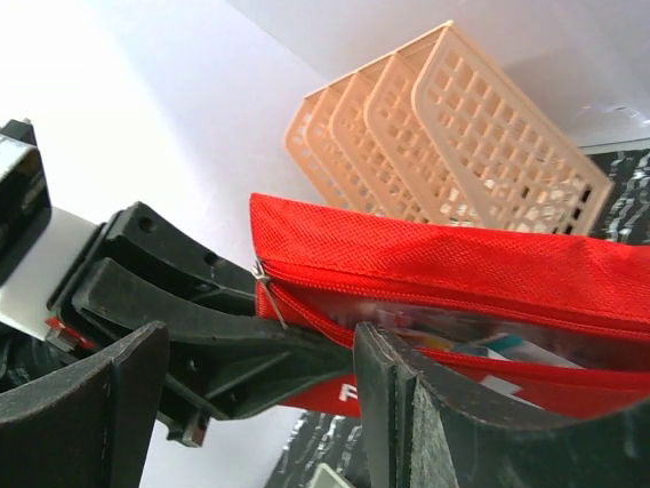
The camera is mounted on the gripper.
distance camera to the red pouch at <570, 294> - 15 centimetres
the red pouch at <570, 294> left-right relation to gripper - right
